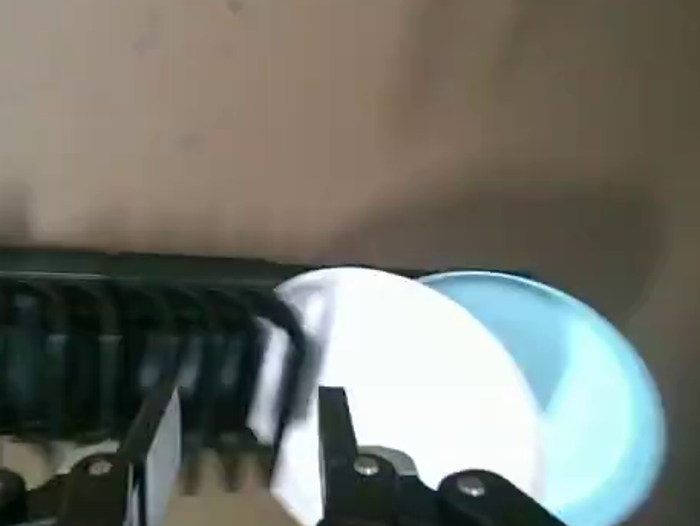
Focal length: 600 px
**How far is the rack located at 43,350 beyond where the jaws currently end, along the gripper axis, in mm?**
Approximately 155 mm.

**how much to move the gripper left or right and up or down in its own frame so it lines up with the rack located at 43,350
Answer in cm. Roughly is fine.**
It's 12 cm left and 4 cm down.

